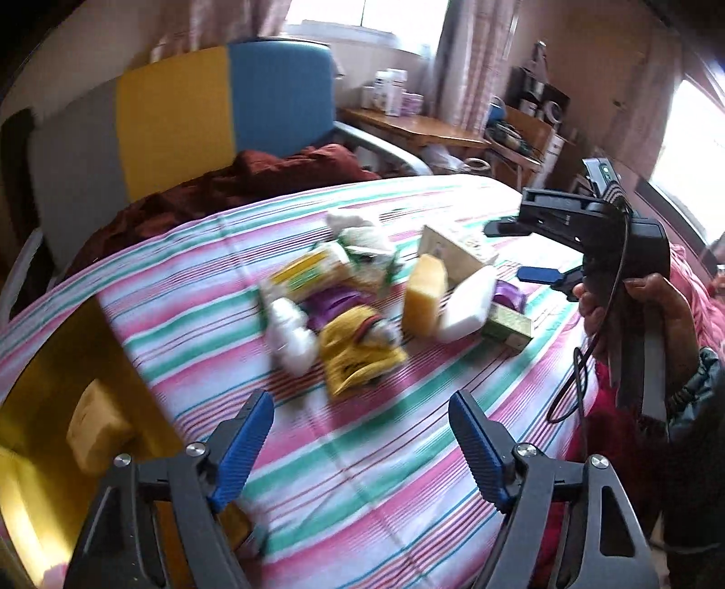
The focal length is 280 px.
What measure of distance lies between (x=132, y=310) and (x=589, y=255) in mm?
467

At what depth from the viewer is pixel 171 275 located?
0.945 feet

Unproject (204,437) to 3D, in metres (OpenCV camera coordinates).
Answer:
(-0.125, 0.097, 0.182)

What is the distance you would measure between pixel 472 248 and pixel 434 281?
0.108 metres

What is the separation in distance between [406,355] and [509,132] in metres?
1.865

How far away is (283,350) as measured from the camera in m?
0.218

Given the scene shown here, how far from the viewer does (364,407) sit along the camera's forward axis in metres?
0.223

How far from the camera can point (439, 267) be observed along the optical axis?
0.903 ft

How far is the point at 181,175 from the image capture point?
0.651 metres

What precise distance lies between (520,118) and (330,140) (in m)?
1.651

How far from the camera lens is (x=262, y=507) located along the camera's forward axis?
157 mm

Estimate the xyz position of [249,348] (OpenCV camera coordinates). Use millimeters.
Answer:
(-103, 29, 244)

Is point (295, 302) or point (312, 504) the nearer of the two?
point (312, 504)

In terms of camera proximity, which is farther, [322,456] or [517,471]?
[322,456]

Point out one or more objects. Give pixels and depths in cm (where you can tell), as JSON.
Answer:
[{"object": "striped bedsheet", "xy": [385, 476], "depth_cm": 18.6}, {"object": "tan block", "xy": [97, 427]}, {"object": "wooden desk", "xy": [408, 122], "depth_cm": 96.7}, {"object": "yellow bin", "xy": [54, 362]}, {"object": "maroon blanket", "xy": [254, 180], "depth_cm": 57.0}]

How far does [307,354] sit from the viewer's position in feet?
0.707

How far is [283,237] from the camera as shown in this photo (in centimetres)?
35.8

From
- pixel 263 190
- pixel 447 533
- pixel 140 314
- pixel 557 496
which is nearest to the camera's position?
pixel 557 496
